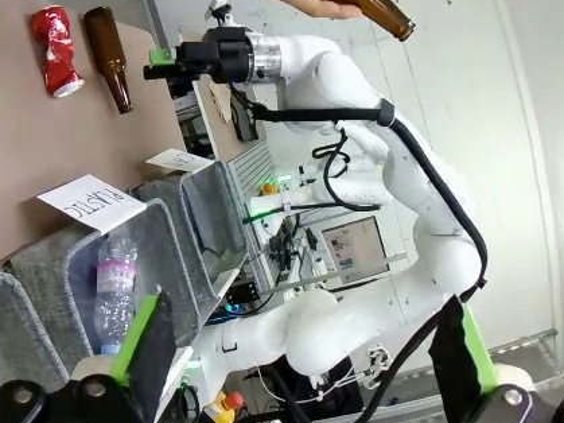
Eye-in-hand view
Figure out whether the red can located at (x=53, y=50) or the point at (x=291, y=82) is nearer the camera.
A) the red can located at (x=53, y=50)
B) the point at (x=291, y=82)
A
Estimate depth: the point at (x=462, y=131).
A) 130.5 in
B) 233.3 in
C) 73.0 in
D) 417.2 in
A
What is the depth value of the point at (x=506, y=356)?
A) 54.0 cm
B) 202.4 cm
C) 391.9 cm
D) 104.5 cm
C
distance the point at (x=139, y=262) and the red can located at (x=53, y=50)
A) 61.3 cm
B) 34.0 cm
B
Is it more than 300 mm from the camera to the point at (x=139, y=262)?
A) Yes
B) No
A
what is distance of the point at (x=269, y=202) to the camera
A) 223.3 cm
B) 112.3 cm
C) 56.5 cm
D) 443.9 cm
A
